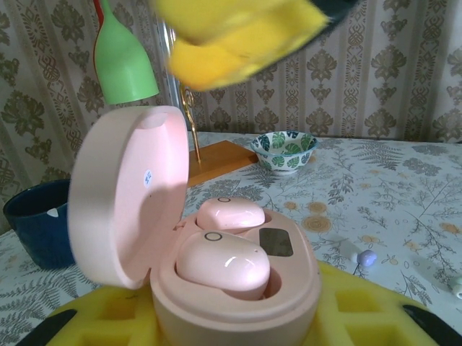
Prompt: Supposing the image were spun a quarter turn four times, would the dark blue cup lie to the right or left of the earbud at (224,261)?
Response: left

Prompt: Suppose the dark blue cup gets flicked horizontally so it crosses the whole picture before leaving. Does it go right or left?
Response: right

